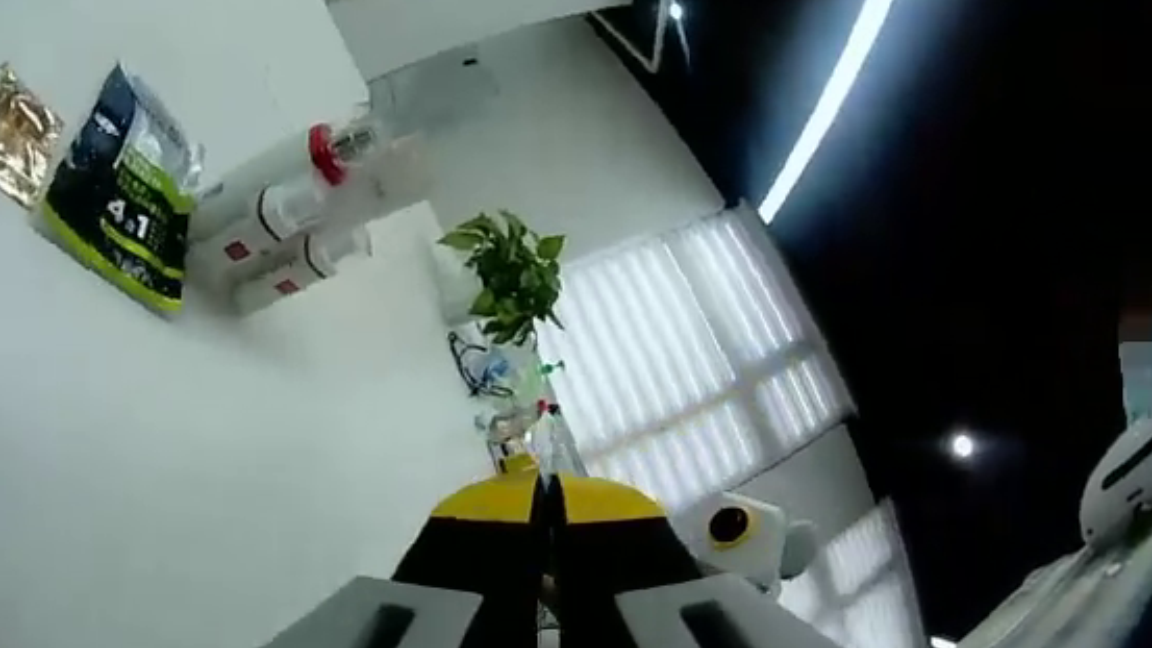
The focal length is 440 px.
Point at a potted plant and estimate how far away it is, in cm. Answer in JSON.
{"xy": [515, 263], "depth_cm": 113.5}
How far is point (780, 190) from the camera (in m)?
2.23
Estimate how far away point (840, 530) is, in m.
2.02
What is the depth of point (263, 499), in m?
0.22
